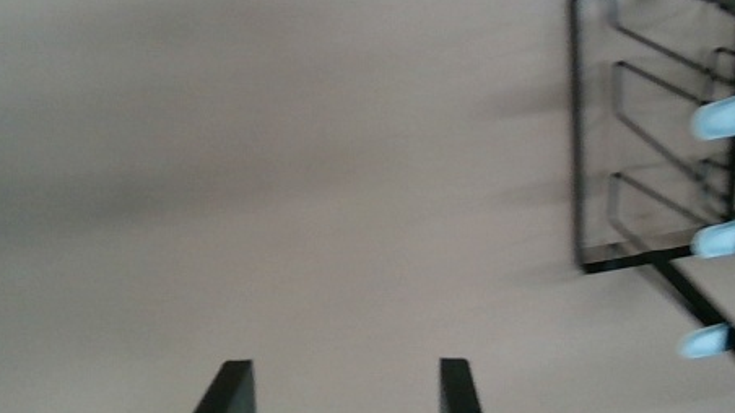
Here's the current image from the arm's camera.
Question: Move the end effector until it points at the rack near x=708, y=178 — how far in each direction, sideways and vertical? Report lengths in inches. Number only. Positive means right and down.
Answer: [10.4, -0.5]

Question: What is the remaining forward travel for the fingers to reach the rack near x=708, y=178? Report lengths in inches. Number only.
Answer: 13.3

